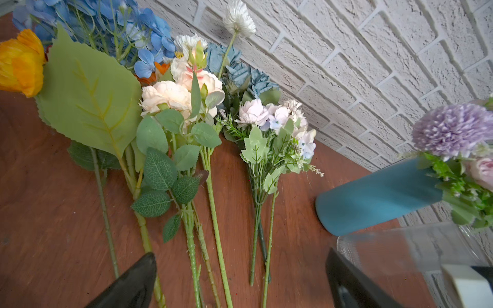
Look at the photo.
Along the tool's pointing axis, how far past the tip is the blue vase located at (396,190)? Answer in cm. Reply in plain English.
Along the gripper's pointing direction, the blue vase located at (396,190) lies ahead of the fingertips by 18.4 centimeters.

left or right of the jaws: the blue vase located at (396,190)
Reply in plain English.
With respect to the fingers, the blue vase located at (396,190) is located on the right.

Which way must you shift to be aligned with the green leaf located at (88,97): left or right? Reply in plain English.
In this image, the green leaf located at (88,97) sits on the gripper's left.

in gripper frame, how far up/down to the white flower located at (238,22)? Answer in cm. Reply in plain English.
In the tool frame, the vertical correction needed to align with the white flower located at (238,22) is 15.4 centimeters up.

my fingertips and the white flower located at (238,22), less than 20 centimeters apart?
No.

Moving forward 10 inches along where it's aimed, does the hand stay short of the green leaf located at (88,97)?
No.

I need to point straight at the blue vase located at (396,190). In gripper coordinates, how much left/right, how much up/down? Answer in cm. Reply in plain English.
Aligning the claw with the blue vase located at (396,190) in the gripper's own frame takes 27.4 centimeters right and 9.2 centimeters down.

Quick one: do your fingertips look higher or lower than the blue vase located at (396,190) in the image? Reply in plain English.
The fingertips are lower in the image.

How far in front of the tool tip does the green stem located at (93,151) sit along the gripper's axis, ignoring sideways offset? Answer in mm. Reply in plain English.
Along the tool axis, the green stem located at (93,151) sits beyond the tool tip by 128 millimeters.

